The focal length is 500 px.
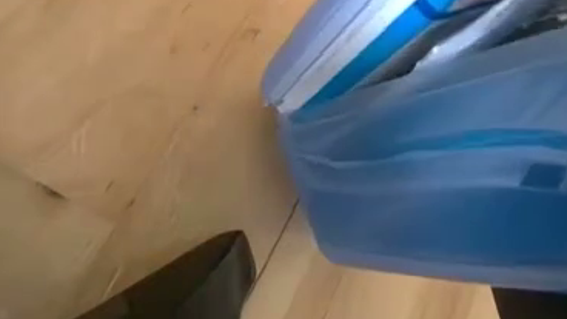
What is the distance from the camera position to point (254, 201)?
0.11m

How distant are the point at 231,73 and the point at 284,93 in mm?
18

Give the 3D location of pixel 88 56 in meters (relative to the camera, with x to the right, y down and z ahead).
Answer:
(-0.034, -0.018, 0.090)

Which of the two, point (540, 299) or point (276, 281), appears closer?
point (540, 299)

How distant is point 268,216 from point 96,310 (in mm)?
47

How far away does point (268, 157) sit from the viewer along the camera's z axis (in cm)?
11.0

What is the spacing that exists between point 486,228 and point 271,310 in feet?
0.19

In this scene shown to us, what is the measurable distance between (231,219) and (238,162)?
0.01m

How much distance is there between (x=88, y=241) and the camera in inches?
3.55

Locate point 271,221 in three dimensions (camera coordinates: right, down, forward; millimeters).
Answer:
(-2, 14, 111)

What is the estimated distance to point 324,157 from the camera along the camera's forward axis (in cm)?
9.1

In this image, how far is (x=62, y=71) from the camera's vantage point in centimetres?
8.8

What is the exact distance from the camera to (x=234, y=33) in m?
0.10

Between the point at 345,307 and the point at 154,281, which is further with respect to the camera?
the point at 345,307

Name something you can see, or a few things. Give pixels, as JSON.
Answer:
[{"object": "kit", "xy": [549, 174]}]

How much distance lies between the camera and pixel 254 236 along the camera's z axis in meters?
0.11

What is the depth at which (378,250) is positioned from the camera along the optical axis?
0.280 feet
